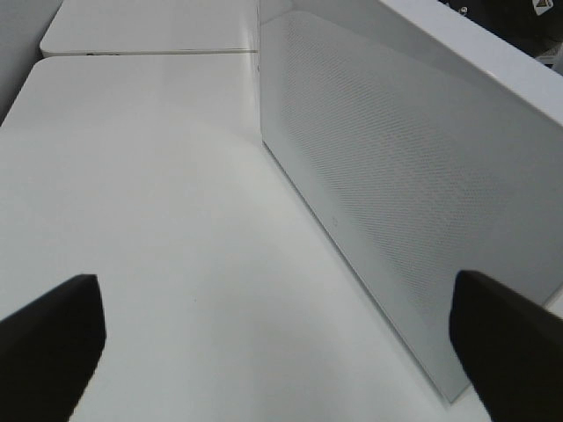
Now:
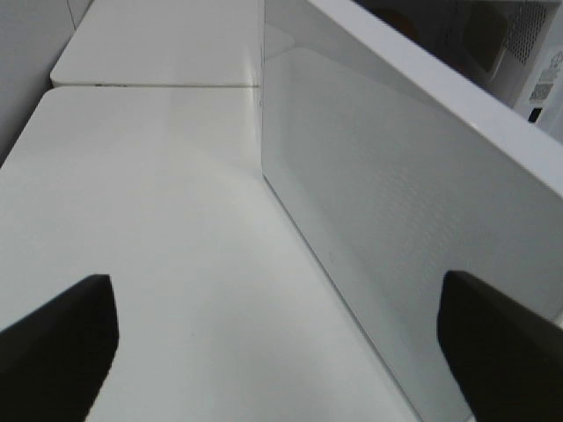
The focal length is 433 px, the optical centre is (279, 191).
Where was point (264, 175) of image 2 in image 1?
[264, 141]
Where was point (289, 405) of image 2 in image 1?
[296, 370]
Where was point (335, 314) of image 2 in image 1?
[340, 279]
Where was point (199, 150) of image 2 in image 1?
[196, 118]
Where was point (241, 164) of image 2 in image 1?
[240, 131]
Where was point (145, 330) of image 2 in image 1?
[146, 299]
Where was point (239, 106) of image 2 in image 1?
[236, 72]
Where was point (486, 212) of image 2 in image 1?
[503, 157]
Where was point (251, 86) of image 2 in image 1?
[248, 51]
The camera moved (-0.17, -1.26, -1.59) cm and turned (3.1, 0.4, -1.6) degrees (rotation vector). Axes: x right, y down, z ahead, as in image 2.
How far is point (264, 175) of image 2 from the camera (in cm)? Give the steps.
Same point in image 1: (264, 141)
Lens distortion: small
Without the rotation = (264, 141) rotated by (-3.1, -0.4, 1.6) degrees = (262, 164)
Shift in y = 164 - 175 = -11 px
Pixels from centre = 164 - 191 = -27 px
Depth = (focal length × move down - pixels from centre × move ahead) / shift = (433 × (-1.26) - (-27) × (-1.59)) / (-11) = (-545.58 - 42.93) / (-11) = -588.51 / (-11) = 53.5 cm
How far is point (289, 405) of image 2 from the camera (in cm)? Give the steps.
Same point in image 1: (296, 370)
Lens distortion: small
Without the rotation = (296, 370) rotated by (-3.1, -0.4, 1.6) degrees = (288, 398)
Shift in y = 398 - 405 = -7 px, too small to triangulate
Estimated depth ≈ 35.4 cm
